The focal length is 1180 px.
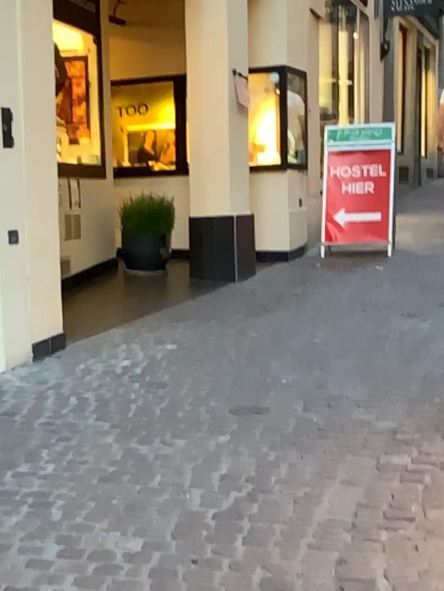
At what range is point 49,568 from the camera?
333cm

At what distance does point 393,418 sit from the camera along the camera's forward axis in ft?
16.2

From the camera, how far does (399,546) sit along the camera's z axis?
351cm

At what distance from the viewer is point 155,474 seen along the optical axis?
422cm
